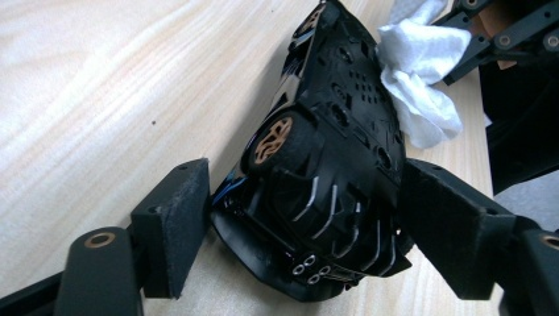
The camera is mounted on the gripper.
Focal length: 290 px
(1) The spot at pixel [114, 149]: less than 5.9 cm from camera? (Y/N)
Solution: N.
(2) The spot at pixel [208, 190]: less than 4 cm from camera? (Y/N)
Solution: N.
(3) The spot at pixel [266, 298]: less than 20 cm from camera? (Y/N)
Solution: Y.
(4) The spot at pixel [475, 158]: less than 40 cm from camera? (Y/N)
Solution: Y.
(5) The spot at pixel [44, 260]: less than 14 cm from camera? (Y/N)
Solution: Y.
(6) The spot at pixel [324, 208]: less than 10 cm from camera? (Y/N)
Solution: Y.
